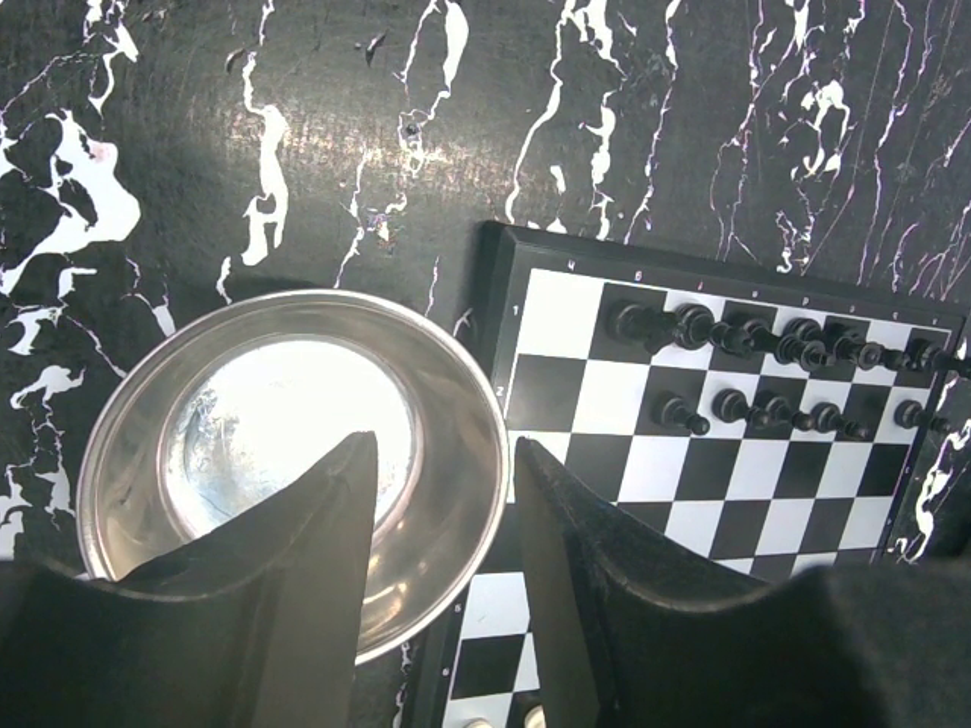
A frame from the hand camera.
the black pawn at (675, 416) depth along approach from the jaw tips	87 millimeters.
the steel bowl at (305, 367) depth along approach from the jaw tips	70 millimeters.
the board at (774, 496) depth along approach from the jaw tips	81 millimeters.
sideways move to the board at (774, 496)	Right 164 millimeters.
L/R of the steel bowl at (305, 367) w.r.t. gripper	Left.
